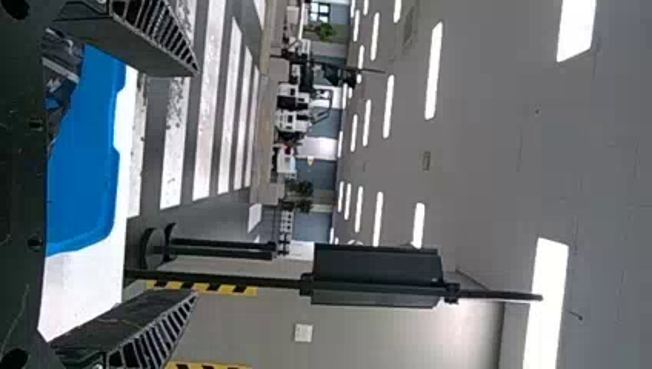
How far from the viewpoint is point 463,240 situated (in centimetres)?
321.1

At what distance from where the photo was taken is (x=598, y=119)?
1.80 m

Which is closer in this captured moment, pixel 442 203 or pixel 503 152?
pixel 503 152

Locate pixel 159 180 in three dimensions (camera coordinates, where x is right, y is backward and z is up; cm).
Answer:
(-121.2, -239.7, 1.5)

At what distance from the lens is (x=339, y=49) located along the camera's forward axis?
430.69 inches

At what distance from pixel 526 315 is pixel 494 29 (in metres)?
2.38

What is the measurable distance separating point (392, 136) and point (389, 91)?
1.06 meters

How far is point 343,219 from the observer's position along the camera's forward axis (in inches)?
400.06

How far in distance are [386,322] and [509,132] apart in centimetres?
173.5

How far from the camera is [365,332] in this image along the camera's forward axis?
2.39m

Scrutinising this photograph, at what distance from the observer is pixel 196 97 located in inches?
117.61

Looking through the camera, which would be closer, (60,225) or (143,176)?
(60,225)

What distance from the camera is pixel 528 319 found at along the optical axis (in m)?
2.21

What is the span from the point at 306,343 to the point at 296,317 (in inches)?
8.11

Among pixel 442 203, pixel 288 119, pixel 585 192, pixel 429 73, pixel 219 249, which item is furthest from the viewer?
pixel 288 119

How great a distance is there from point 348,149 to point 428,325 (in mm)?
8409

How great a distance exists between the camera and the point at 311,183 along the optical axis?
1138.9 centimetres

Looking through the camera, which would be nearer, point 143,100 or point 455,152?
point 143,100

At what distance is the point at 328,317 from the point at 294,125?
7068 millimetres

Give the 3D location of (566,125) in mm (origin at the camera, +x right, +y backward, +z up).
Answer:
(1470, -2023, 353)

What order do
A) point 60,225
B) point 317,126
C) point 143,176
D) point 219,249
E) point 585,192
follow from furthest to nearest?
point 317,126 → point 219,249 → point 143,176 → point 585,192 → point 60,225

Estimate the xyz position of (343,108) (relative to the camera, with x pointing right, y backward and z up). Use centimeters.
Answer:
(58.7, -1164.7, 260.1)

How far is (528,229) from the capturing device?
2.31m
